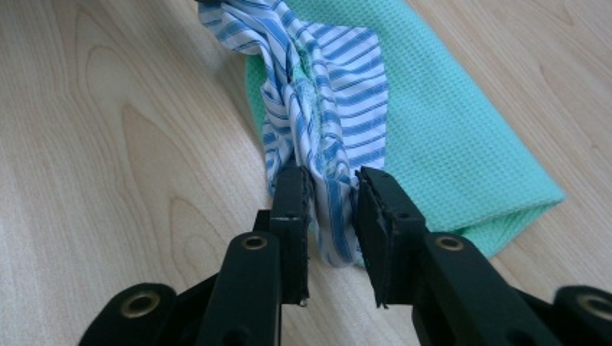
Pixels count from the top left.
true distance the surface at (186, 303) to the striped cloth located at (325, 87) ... 8.3 centimetres
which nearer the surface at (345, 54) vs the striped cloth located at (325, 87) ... the striped cloth located at (325, 87)
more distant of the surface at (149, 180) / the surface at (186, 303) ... the surface at (149, 180)
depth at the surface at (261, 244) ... 7.0 centimetres
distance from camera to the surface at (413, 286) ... 7.4 centimetres
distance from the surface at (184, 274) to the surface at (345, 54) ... 13.1 centimetres
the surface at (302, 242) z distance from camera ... 7.3 centimetres
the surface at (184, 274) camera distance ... 13.1 centimetres
